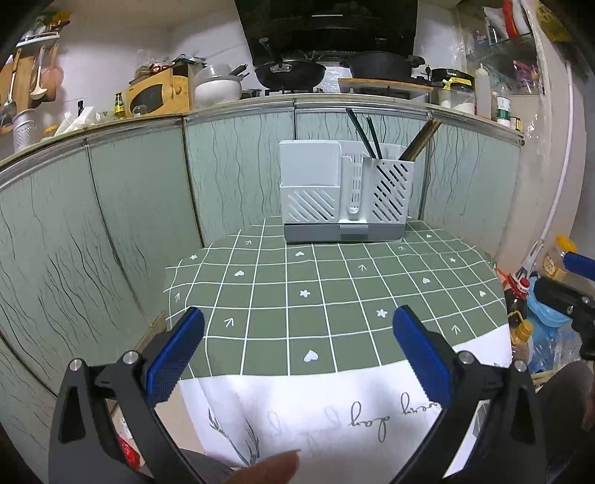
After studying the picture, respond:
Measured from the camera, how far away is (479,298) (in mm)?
271

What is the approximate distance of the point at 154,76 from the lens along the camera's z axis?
0.759 meters

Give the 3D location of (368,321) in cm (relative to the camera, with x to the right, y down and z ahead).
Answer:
(8.8, 9.2, 26.3)

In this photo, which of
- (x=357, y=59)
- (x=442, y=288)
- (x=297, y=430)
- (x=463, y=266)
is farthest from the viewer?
(x=357, y=59)

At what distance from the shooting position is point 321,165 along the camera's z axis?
375 mm

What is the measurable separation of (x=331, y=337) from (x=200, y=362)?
0.502ft

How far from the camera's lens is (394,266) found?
35.7 cm

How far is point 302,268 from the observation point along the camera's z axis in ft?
1.184

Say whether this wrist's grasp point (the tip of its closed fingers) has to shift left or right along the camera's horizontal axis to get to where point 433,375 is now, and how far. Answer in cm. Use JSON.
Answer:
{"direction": "right", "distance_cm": 5.1}

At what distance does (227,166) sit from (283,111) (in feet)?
0.961

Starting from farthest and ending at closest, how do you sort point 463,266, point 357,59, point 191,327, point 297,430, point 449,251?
point 357,59 > point 449,251 > point 463,266 > point 297,430 > point 191,327

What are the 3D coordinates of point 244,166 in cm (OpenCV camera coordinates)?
(-19.4, -29.4, 78.6)

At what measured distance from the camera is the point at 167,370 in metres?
0.068

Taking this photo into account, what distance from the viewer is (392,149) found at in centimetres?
40.5

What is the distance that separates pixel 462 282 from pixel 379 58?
0.898 meters

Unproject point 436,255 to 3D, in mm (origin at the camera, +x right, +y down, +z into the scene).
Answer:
(267, 17, 381)

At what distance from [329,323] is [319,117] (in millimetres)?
643

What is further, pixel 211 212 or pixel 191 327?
pixel 211 212

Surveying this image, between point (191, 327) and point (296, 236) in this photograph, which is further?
point (296, 236)

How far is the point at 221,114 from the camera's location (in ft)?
2.283

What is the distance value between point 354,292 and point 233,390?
20.3 centimetres

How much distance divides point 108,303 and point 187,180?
57.5cm

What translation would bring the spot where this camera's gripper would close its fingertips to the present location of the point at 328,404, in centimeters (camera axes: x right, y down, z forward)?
(2.9, 11.0, 4.3)

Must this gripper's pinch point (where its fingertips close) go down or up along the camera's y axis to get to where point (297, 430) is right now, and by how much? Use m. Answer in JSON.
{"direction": "down", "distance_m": 0.125}

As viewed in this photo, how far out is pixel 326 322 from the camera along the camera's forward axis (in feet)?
0.871

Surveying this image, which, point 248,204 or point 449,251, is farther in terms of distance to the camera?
point 248,204

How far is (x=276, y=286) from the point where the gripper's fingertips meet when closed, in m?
0.199
